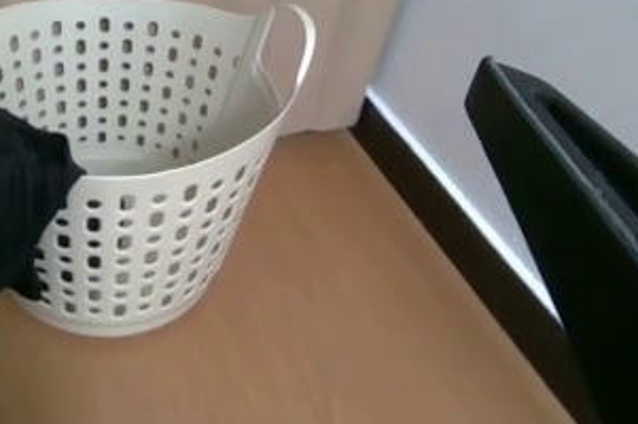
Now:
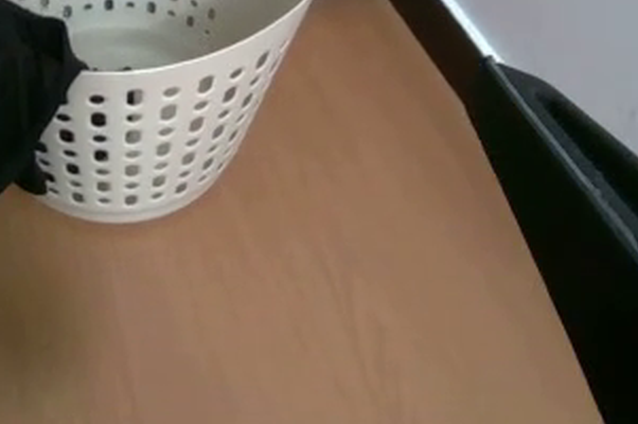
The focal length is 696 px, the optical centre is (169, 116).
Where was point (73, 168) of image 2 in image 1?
[67, 275]
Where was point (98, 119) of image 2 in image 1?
[93, 224]
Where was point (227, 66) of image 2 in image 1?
[209, 177]
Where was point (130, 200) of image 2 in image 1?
[119, 310]
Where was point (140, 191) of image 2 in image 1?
[129, 301]
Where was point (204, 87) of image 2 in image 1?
[189, 196]
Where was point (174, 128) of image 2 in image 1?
[161, 235]
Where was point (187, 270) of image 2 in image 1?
[171, 384]
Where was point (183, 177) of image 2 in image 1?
[169, 288]
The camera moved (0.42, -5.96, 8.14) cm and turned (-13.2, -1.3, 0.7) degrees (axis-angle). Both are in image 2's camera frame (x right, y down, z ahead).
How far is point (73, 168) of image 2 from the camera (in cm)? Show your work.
Match in image 1: (67, 275)
Lens distortion: small
Without the rotation = (67, 275) rotated by (13.2, 1.3, -0.7) degrees = (86, 113)
Disparity in y = 113 - 168 = -55 px
Pixels from centre = 113 - 116 = -3 px
Depth = (focal length * move down - pixels from centre * move ahead) / disparity = (696 * (-5.96) - (-3) * 8.14) / (-55) = (-4148.16 - (-24.42)) / (-55) = -4123.74 / (-55) = 75.0 cm
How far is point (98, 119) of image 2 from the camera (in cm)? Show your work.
Match in image 1: (93, 224)
Lens distortion: small
Without the rotation = (93, 224) rotated by (13.2, 1.3, -0.7) degrees = (110, 63)
Disparity in y = 63 - 119 = -56 px
Pixels from centre = 63 - 116 = -53 px
Depth = (focal length * move down - pixels from centre * move ahead) / disparity = (696 * (-5.96) - (-53) * 8.14) / (-56) = (-4148.16 - (-431.42)) / (-56) = -3716.74 / (-56) = 66.4 cm
